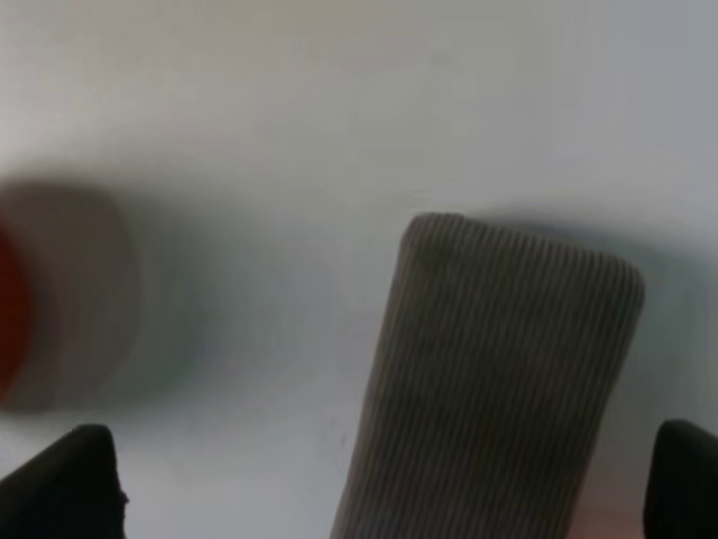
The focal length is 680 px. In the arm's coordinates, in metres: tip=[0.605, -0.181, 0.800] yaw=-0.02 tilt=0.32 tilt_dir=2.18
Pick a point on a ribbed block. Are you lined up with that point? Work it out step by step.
Ribbed block: at (505, 371)
Spot straight below the gripper: (411, 337)
Offset right in the picture ≈ 0.025 m
Offset up in the picture ≈ 0.001 m
Picture right, in the arm's axes = (cos(yaw), sin(yaw)) = (cos(-0.02), sin(-0.02)) = (1.000, -0.020)
Picture up, in the arm's axes = (-sin(yaw), cos(yaw)) = (0.020, 1.000)
Move = offset right · picture right + offset up · picture up = 0.025 · (1.000, -0.020) + 0.001 · (0.020, 1.000) = (0.025, 0.001) m
New position = tip + move = (0.605, -0.181) + (0.025, 0.001) = (0.630, -0.180) m
Distance to move = √(0.025² + 0.001²) = 0.025 m
Lined up (within 0.02 m)? 0.025 ≥ 0.02, so no
